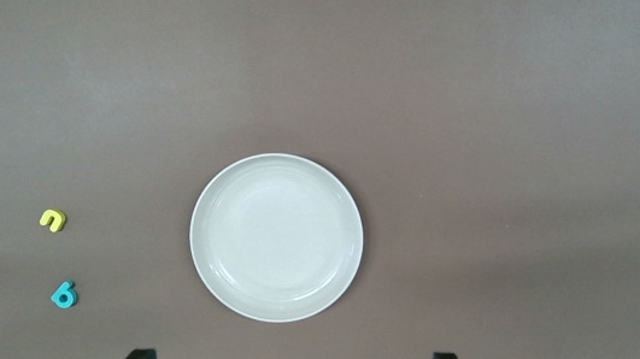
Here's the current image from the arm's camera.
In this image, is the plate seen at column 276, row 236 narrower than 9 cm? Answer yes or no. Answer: no
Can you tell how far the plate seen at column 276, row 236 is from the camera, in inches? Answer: I'd say 21.9 in.
